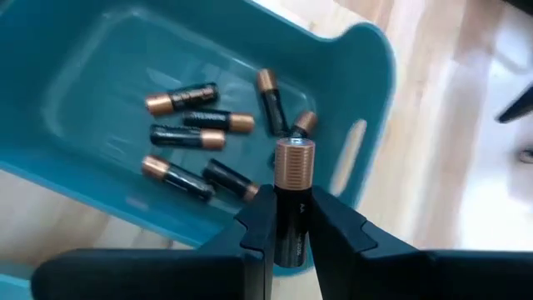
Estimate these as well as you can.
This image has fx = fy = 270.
Tell me how wide the copper-topped battery at (191, 96) is. Tell me briefly. Somewhere near 0.014m.
Between the teal bin at (95, 53) and the copper-topped battery at (191, 96), what's the distance? Tell me briefly. approx 0.074m
The copper-topped battery at (191, 96) — how long is it? Tell me briefly. Around 0.049m long.
